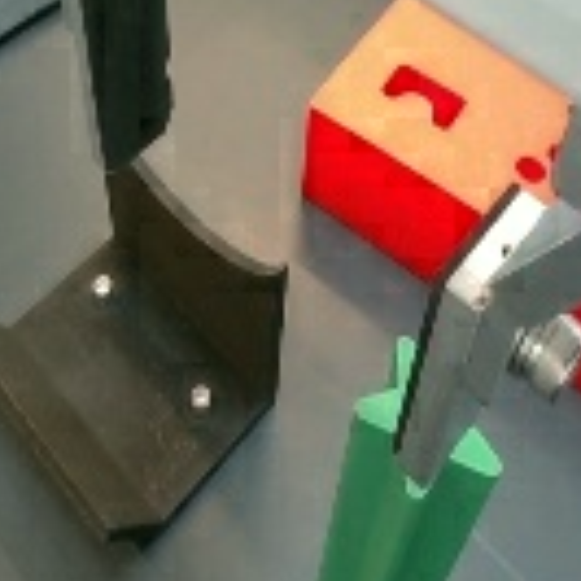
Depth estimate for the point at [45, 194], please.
Looks like 403 mm.

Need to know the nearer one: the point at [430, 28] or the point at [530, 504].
Closer: the point at [530, 504]

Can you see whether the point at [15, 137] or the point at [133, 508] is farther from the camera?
The point at [15, 137] sits farther back.

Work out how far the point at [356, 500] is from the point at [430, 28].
It comes to 295 mm.

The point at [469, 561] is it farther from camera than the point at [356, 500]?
yes

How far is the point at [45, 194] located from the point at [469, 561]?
My estimate is 281 mm.

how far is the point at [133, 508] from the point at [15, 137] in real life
Roughly 226 mm.

